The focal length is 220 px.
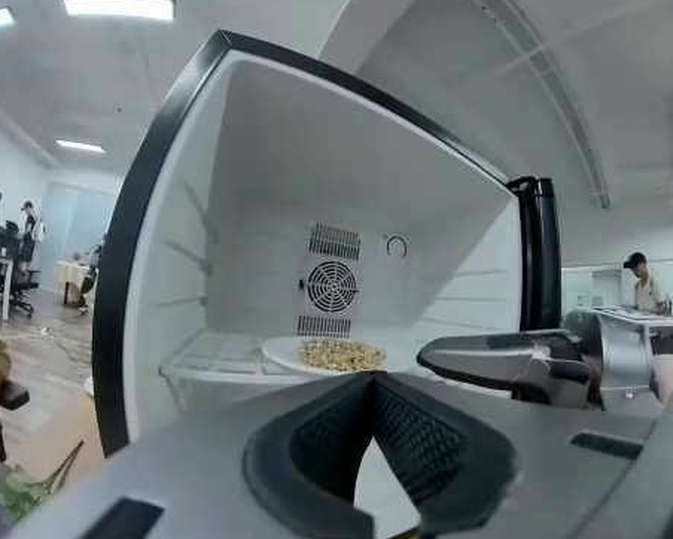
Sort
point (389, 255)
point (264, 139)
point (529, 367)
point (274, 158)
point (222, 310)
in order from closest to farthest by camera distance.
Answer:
point (529, 367)
point (264, 139)
point (274, 158)
point (222, 310)
point (389, 255)

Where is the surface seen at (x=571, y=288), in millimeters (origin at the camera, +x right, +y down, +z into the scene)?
(5436, 469, 3608)

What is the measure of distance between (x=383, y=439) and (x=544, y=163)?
433.4 cm

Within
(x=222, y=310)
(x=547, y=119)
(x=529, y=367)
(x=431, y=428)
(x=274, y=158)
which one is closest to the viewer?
(x=431, y=428)

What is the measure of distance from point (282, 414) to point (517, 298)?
294 millimetres

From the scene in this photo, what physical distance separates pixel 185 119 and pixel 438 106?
312.8cm

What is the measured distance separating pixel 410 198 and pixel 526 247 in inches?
6.91

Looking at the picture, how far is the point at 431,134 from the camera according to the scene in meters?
0.187

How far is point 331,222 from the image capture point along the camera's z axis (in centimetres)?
36.7

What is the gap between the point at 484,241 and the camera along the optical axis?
286mm

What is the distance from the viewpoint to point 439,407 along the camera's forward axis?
0.068 meters

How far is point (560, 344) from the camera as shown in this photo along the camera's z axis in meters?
0.088

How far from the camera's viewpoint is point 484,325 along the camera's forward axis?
268 millimetres

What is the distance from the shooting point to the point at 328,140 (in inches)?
8.19

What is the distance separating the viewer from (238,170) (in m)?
0.263

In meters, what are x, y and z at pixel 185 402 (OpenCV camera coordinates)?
(-0.118, 0.101, 0.144)

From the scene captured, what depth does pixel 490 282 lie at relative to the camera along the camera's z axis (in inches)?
10.61

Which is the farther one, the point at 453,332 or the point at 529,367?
the point at 453,332

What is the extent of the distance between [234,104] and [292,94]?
4.9cm

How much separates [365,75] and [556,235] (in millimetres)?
2794

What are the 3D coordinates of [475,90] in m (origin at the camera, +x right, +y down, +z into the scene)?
(1.514, -2.058, 1.827)

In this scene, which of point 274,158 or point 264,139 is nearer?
point 264,139

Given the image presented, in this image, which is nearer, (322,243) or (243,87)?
(243,87)
